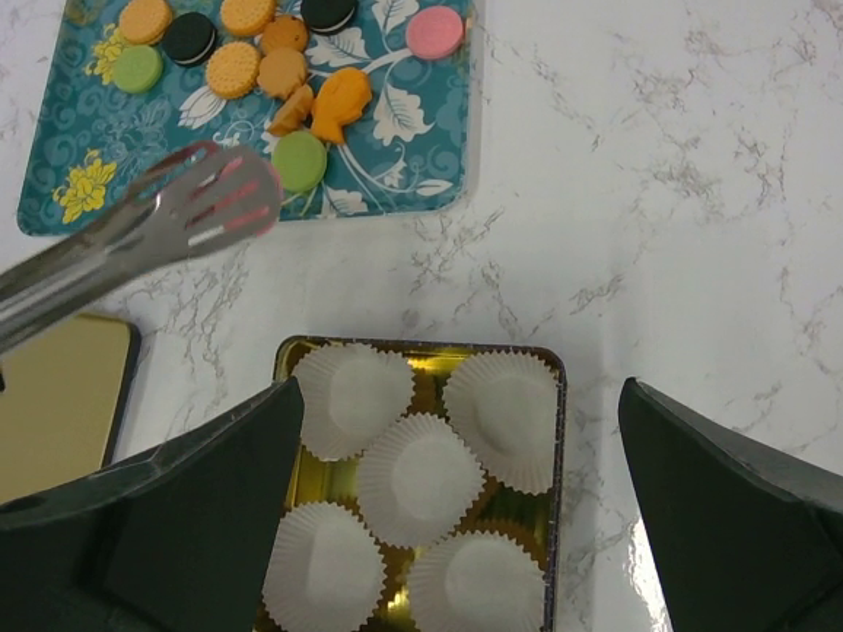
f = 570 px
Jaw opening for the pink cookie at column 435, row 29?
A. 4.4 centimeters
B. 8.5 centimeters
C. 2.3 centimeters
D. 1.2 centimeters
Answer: A. 4.4 centimeters
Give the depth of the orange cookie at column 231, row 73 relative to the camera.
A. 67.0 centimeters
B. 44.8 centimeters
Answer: B. 44.8 centimeters
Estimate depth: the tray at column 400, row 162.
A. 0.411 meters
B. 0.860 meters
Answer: A. 0.411 meters
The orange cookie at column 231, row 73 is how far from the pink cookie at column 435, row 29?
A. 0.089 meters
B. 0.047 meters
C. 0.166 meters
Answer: C. 0.166 meters
